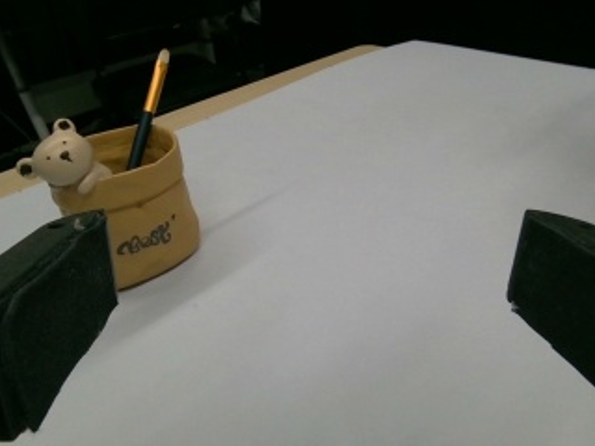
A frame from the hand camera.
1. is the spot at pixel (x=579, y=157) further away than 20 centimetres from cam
Yes.
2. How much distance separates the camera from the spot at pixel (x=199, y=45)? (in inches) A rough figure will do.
The spot at pixel (x=199, y=45) sits about 68 inches away.
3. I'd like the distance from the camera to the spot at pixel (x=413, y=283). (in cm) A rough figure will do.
Roughly 24 centimetres.
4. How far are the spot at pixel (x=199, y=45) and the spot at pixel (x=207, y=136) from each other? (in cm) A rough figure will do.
It's about 151 centimetres.
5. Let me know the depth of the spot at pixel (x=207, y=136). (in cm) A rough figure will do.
The spot at pixel (x=207, y=136) sits about 42 centimetres away.
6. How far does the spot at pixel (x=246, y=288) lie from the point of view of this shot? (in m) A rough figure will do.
0.25 metres.
